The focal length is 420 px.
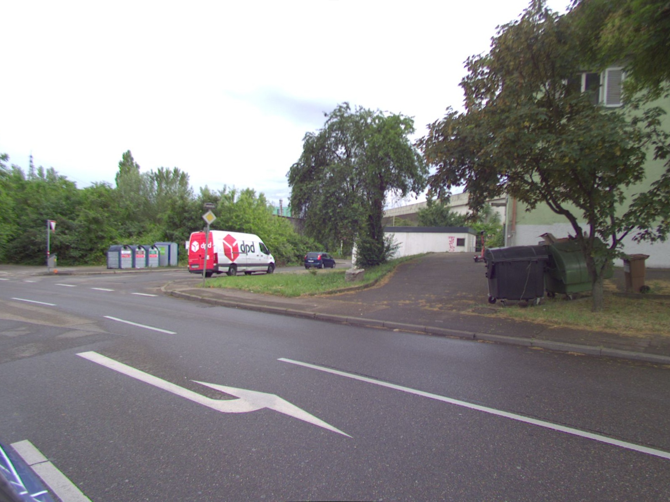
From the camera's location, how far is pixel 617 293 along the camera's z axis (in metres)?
10.0

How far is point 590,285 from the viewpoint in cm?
999

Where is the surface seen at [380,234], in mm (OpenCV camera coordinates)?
(2059, -711, 19020)

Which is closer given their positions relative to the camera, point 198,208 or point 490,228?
point 198,208

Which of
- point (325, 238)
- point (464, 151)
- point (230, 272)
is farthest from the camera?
point (230, 272)

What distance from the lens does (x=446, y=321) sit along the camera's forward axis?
8.81 m

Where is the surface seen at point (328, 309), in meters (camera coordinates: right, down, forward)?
(-0.17, 1.46, 10.80)

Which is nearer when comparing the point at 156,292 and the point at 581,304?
the point at 581,304

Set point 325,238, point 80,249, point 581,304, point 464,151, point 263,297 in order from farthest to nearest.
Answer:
point 80,249 > point 325,238 > point 263,297 > point 581,304 > point 464,151

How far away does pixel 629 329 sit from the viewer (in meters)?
7.65

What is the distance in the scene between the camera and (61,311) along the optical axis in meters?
10.9

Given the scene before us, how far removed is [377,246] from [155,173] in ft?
102

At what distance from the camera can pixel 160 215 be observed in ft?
127

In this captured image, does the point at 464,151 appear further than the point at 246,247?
No

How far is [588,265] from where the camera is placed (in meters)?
9.73

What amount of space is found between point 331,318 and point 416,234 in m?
24.5

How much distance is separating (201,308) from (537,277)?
9.02 metres

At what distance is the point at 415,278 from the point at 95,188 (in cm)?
3951

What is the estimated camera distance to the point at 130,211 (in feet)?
127

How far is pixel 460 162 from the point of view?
844 cm

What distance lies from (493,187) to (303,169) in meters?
10.3

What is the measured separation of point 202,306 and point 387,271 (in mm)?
7022

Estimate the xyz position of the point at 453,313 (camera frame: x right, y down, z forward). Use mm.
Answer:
(2772, 1416, 9785)
